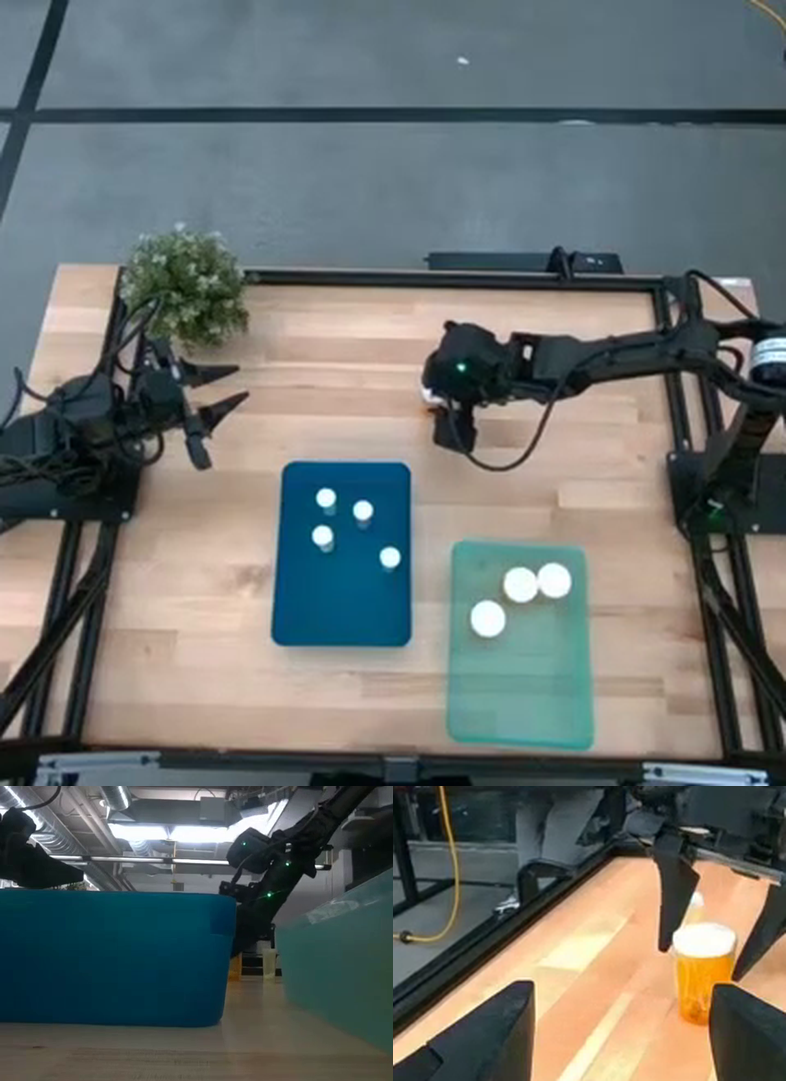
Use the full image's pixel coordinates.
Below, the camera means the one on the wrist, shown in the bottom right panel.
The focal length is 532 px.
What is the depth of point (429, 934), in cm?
279.7
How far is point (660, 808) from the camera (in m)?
0.41
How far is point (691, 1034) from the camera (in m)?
0.39
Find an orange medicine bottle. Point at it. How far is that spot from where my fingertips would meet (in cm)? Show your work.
Where the fingertips would meet: at (627, 1010), depth ~ 11.0 cm
Orange medicine bottle: at (703, 968), depth ~ 38.4 cm
Forward = object depth - fingertip depth = 38.4 - 11.0 = 27.4 cm
Right of the fingertips ~ 8.1 cm
Down from the fingertips ~ 1.8 cm
Straight-line distance = sqrt(forward**2 + right**2 + down**2) = sqrt(27.4**2 + 8.1**2 + 1.8**2) = 28.6 cm
